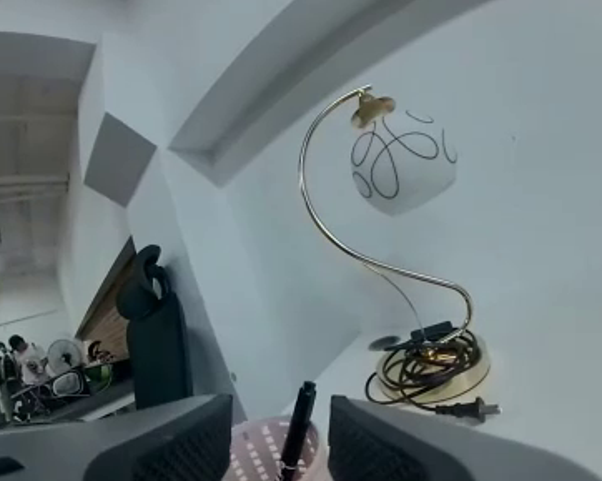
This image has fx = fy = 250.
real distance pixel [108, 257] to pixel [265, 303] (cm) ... 129.5
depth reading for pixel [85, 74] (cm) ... 85.0
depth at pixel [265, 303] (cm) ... 77.9
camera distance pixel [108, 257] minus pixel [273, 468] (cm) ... 125.0
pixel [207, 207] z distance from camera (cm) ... 78.2
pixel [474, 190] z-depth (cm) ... 44.9
